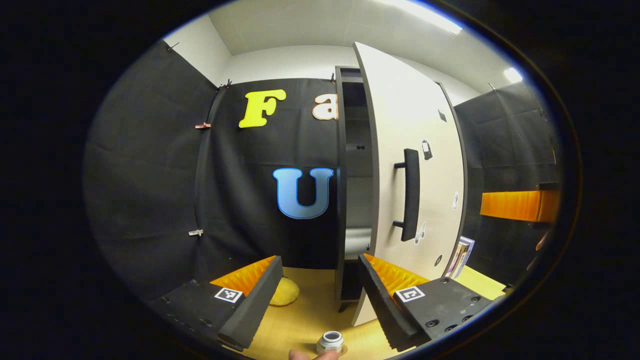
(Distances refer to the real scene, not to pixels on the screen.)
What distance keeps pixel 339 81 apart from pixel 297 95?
0.590 meters

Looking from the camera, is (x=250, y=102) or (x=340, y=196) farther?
(x=250, y=102)

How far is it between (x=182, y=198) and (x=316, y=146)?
2.666 ft

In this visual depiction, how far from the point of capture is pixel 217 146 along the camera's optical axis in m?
0.801

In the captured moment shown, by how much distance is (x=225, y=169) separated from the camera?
2.620 feet

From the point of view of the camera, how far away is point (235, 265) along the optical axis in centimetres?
78.6

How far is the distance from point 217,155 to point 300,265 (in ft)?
2.866

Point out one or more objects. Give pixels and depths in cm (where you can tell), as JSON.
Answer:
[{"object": "tall cabinet", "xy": [342, 200], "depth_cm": 37.9}, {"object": "small white bottle", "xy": [330, 342]}, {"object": "dark bar handle", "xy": [411, 195]}]

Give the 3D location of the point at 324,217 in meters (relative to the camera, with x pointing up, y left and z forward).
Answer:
(-0.211, -0.030, 0.808)

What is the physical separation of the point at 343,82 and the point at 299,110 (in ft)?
1.673

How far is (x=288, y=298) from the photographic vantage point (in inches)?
17.17

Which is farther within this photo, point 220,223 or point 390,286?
point 220,223

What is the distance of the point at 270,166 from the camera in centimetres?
82.5

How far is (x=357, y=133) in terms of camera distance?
2.171ft

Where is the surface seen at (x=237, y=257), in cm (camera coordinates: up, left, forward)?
(-52.4, 49.5, 79.0)

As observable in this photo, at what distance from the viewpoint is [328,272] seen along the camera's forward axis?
2.429 feet

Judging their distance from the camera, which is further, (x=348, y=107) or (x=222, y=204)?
(x=222, y=204)

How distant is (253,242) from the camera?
0.800 meters
